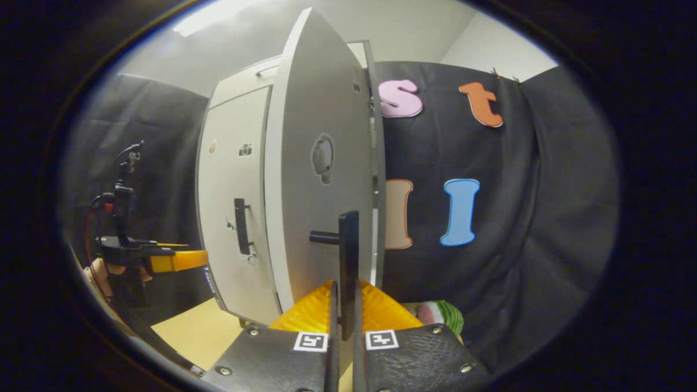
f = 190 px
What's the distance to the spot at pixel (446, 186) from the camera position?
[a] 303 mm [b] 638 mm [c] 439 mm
b
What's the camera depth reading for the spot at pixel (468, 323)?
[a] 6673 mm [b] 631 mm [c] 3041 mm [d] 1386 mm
b
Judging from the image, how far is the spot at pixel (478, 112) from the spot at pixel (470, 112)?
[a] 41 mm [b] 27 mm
a
